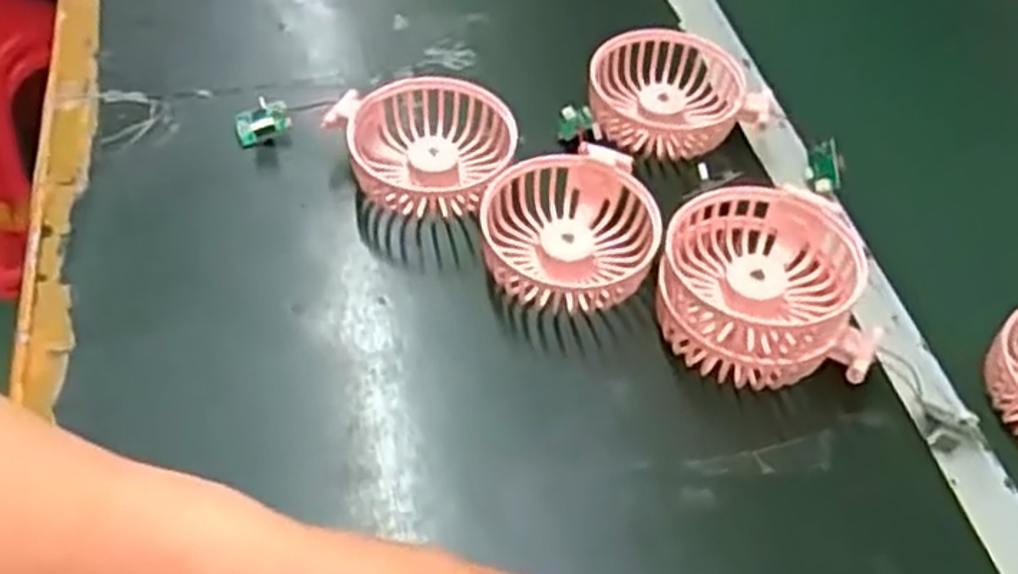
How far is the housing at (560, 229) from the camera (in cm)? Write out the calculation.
Edge pixels: (480, 227), (663, 227)
Real size ≈ 9.5 cm
Size in the image = 663 − 480 = 183 px
Focal length ≈ 930 px
Depth = focal length × real size / size in the image = 930 × 9.5 / 183 = 48.3 cm
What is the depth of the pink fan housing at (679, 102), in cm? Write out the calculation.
Edge pixels: (587, 96), (770, 96)
Real size ≈ 11.0 cm
Size in the image = 770 − 587 = 183 px
Depth = focal length × real size / size in the image = 930 × 11.0 / 183 = 55.9 cm
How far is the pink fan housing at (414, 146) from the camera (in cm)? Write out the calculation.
Edge pixels: (345, 142), (518, 142)
Real size ≈ 9.6 cm
Size in the image = 518 − 345 = 173 px
Depth = focal length × real size / size in the image = 930 × 9.6 / 173 = 51.6 cm
